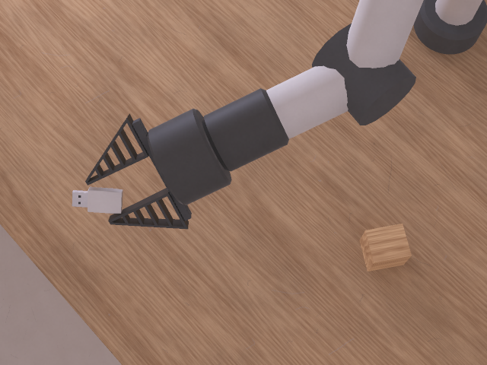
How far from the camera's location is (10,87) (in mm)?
718

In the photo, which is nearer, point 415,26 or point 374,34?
point 374,34

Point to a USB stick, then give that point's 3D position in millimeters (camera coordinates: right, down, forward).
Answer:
(99, 200), at (-110, 14, 546)

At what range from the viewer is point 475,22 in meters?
0.710

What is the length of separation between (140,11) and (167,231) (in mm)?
243

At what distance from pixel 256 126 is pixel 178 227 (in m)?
0.102

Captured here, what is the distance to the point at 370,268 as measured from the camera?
0.646m

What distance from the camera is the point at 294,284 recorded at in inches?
25.60

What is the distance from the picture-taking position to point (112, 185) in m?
0.682

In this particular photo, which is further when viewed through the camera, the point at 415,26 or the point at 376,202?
the point at 415,26

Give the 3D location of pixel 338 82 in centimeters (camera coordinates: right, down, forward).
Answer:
(6.8, -7.2, 51.3)

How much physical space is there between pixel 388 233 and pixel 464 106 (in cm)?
17.3

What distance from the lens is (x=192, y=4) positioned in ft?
2.478

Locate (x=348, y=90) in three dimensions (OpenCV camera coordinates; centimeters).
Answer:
(7.5, -6.5, 51.2)

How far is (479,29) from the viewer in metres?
0.709

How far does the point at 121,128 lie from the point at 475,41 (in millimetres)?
400

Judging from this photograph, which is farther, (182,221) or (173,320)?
(173,320)

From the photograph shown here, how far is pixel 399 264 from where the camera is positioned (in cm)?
65.2
